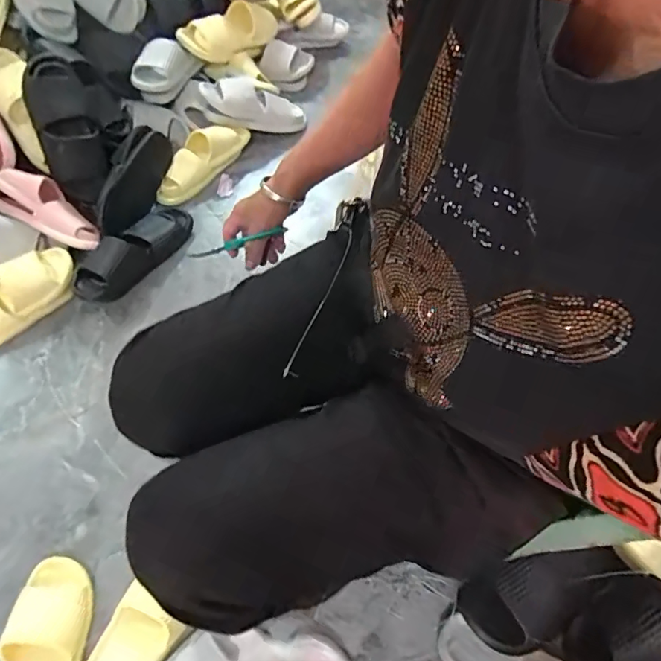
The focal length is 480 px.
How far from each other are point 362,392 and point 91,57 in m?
1.163

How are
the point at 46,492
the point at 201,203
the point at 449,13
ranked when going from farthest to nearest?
the point at 201,203
the point at 46,492
the point at 449,13

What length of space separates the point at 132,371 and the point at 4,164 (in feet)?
2.899

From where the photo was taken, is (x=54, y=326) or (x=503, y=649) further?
(x=54, y=326)

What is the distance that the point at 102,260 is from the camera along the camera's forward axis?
97.1cm

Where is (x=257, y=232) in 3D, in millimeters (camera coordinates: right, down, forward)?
(-93, -126, 617)

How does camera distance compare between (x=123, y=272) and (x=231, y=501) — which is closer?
(x=231, y=501)

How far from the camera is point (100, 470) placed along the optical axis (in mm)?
825

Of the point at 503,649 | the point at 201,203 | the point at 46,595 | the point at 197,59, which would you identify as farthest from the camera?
the point at 197,59

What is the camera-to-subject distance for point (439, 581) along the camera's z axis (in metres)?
0.731

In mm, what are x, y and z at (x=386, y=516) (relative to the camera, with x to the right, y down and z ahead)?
(50, 165, 426)

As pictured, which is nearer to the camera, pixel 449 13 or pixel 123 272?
pixel 449 13

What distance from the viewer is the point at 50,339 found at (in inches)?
38.63

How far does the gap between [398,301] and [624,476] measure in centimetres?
18.7

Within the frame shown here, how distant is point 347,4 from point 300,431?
1883 millimetres

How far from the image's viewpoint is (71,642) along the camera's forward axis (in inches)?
26.48

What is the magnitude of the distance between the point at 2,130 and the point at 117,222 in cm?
30.4

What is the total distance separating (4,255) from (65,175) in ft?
0.704

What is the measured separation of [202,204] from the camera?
115.9 cm

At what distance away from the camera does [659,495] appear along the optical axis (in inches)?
6.98

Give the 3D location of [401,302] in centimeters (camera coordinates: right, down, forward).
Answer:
(5.1, -2.0, 34.7)

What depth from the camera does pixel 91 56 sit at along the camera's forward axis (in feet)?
3.767

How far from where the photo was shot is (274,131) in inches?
50.58
